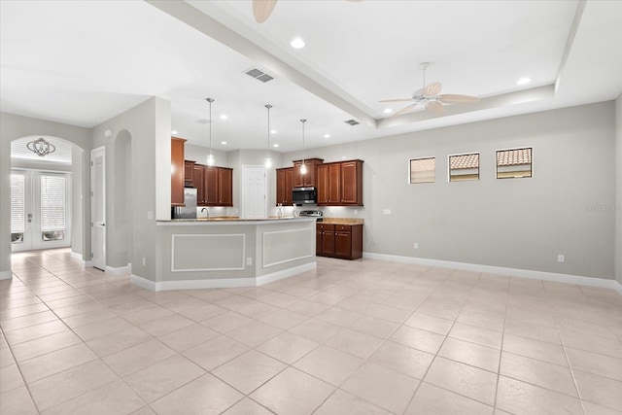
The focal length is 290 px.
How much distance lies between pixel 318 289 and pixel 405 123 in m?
3.81

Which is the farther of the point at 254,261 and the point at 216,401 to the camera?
the point at 254,261

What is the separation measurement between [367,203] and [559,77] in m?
4.22

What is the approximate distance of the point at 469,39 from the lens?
10.7ft

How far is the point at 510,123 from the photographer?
5375mm

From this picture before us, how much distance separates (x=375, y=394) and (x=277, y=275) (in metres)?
3.20

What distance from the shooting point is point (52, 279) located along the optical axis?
506 cm

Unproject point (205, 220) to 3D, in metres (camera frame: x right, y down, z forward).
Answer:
(-1.70, 0.20, 4.61)

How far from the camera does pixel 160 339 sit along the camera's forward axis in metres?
2.76

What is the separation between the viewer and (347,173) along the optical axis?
7309 mm

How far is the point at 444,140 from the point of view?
6.11m

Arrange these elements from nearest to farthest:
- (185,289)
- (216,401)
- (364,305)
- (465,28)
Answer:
(216,401) → (465,28) → (364,305) → (185,289)

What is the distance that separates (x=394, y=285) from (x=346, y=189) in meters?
3.19

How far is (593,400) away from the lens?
193 cm

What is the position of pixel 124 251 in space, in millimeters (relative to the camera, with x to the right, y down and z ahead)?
(-3613, 849, 5551)

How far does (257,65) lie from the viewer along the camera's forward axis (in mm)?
3408

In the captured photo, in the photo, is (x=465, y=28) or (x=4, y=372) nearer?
(x=4, y=372)

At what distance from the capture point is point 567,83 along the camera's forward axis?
12.9ft

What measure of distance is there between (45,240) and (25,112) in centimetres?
550

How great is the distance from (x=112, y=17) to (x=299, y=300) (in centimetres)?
367

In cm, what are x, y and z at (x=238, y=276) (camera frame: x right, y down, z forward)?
(-117, 111, 462)

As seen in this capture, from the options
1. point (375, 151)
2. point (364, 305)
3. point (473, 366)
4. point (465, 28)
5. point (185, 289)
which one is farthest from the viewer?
point (375, 151)

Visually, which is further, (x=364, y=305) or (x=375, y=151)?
(x=375, y=151)
